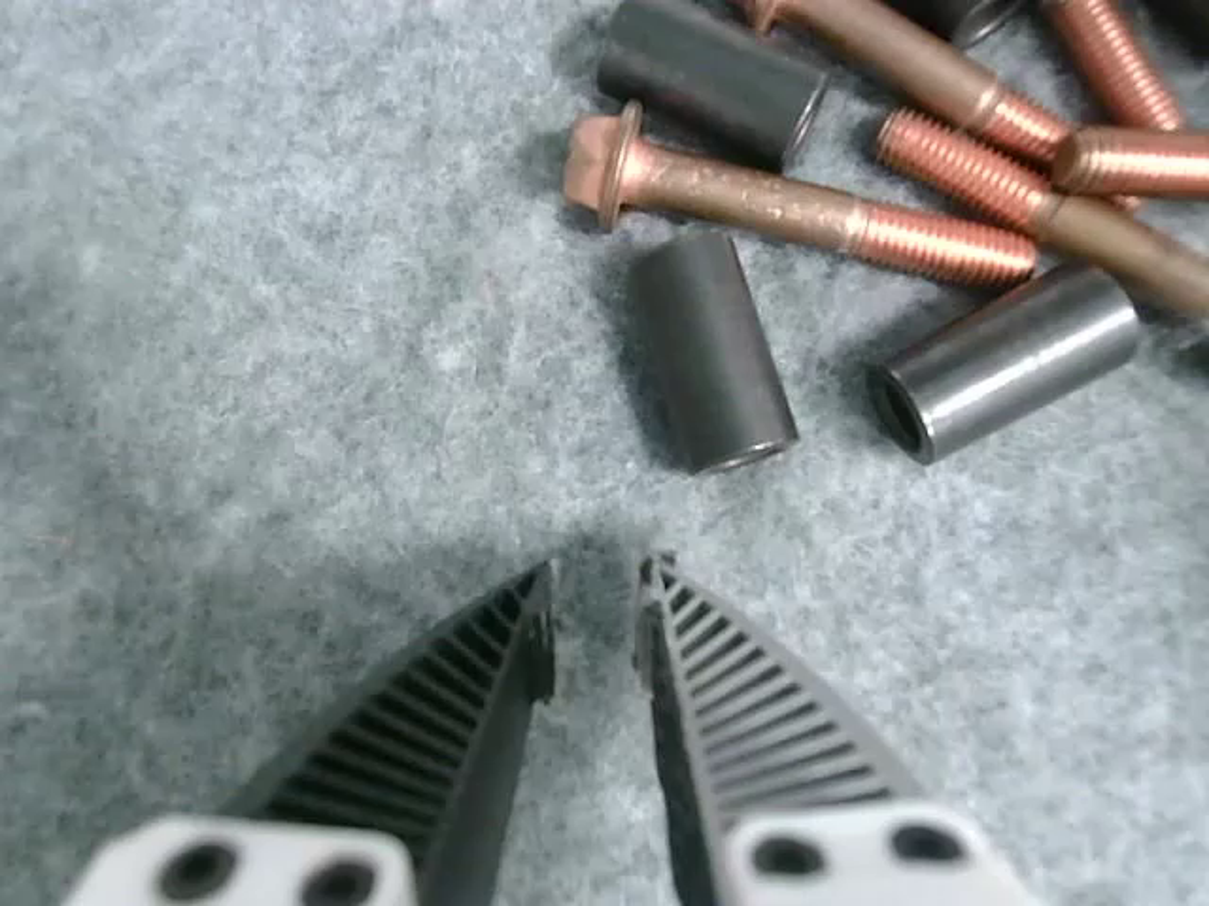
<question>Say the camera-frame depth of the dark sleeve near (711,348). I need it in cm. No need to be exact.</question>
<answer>12 centimeters</answer>
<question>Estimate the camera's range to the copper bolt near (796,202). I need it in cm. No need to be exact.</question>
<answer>13 centimeters</answer>
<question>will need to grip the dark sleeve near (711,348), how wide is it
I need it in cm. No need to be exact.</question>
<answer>2 centimeters</answer>
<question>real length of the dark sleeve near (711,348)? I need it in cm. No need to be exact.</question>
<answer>3 centimeters</answer>
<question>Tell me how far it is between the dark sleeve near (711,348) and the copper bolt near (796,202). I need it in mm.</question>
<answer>27 millimeters</answer>
